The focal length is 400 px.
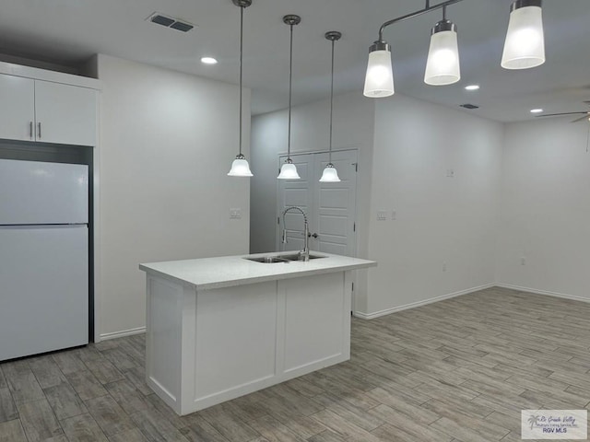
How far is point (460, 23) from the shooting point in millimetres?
2994

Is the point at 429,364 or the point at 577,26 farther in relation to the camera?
the point at 429,364

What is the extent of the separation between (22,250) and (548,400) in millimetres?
4313

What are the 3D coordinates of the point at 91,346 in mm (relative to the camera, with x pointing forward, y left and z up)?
(3789, 1914, -1185)

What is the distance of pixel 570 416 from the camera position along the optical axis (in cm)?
273

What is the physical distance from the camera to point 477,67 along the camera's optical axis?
13.0 feet

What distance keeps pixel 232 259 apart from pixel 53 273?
5.32 feet

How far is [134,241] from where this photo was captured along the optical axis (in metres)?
4.08

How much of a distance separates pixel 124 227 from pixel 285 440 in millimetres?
2625

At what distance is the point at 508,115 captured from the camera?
6145 millimetres

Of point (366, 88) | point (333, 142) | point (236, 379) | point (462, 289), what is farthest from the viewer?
point (462, 289)

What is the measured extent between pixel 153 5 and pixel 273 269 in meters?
2.05

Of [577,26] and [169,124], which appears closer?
[577,26]

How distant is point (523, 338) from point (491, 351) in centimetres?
66

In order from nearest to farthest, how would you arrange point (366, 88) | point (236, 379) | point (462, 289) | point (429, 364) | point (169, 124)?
1. point (366, 88)
2. point (236, 379)
3. point (429, 364)
4. point (169, 124)
5. point (462, 289)

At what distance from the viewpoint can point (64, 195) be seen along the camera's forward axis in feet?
11.7

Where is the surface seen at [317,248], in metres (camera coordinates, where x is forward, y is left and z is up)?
(5.59, -0.31, -0.38)

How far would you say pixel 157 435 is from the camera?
239 cm

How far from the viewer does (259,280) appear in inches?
106

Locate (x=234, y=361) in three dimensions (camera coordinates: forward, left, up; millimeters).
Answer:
(2844, 427, -993)

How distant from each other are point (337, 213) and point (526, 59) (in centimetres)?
391

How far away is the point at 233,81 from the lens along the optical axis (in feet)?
15.2
